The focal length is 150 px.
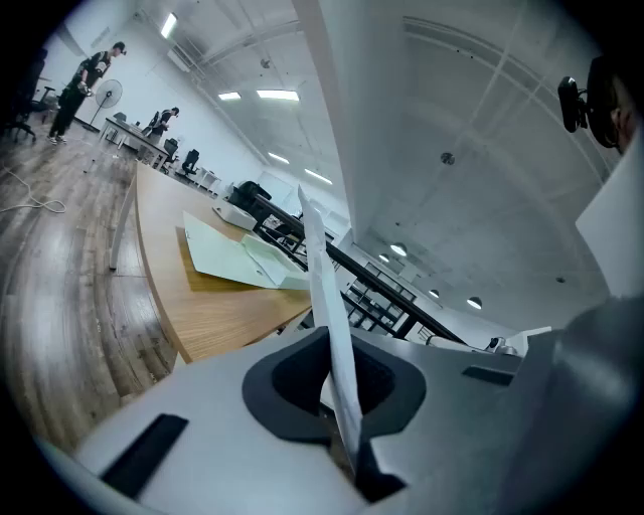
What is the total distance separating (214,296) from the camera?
27.7 centimetres

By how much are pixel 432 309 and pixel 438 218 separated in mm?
5078

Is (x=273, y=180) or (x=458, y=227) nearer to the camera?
(x=458, y=227)

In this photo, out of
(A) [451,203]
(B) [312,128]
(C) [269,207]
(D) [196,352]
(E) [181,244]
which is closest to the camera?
(D) [196,352]

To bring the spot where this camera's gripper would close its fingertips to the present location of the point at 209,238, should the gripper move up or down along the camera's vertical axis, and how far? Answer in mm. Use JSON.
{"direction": "up", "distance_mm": 109}

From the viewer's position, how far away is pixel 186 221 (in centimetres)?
40.0

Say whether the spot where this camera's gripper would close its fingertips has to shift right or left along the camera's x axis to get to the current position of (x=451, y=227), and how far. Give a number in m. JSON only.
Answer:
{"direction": "right", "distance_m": 3.545}

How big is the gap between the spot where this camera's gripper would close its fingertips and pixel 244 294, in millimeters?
332

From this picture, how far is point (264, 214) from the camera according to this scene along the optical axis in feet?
4.130

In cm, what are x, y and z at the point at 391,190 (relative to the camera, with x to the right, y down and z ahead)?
(181.9, -171.4, 366.6)

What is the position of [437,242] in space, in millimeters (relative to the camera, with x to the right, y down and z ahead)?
(3846, -414, 4445)

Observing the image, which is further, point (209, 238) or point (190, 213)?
point (190, 213)

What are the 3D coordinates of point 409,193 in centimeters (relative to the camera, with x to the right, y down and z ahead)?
(217.6, -156.5, 342.1)

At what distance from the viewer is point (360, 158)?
7.153 ft

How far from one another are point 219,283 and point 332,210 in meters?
5.970

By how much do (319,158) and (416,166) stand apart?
305.0 centimetres

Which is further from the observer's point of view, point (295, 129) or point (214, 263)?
point (295, 129)

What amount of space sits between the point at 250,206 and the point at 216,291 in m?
1.223

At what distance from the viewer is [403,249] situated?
425.7cm

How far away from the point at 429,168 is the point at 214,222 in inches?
139.60

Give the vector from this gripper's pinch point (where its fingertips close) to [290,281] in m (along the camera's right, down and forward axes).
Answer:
(-0.133, 0.046, 0.456)

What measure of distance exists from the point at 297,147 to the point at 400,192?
3.545m

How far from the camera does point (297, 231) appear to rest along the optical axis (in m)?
1.148

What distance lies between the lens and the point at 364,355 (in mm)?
73

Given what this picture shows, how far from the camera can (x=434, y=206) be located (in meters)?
3.270

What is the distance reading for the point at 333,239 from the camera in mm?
5843

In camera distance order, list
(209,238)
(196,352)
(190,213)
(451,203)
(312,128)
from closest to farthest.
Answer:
(196,352) < (209,238) < (190,213) < (451,203) < (312,128)
